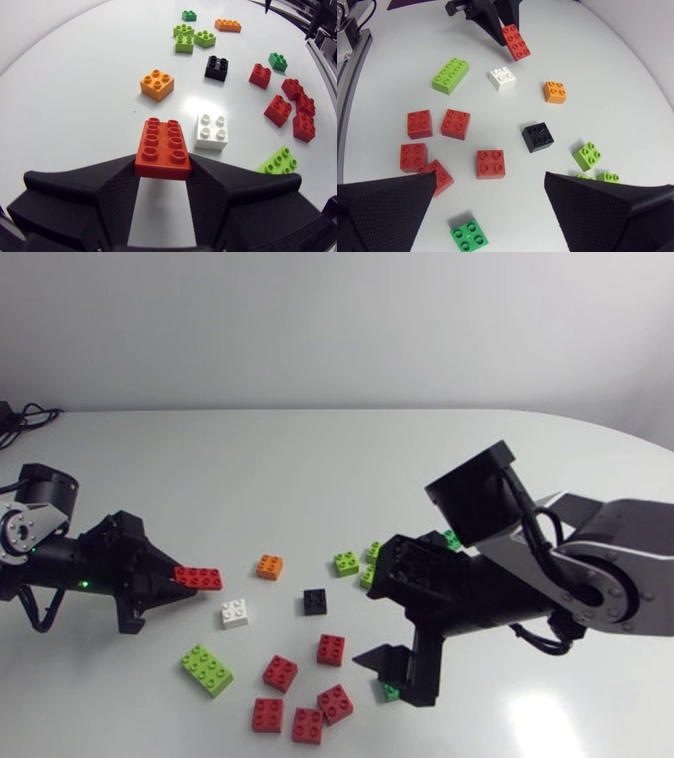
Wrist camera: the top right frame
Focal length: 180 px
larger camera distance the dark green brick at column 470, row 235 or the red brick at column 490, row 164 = red brick
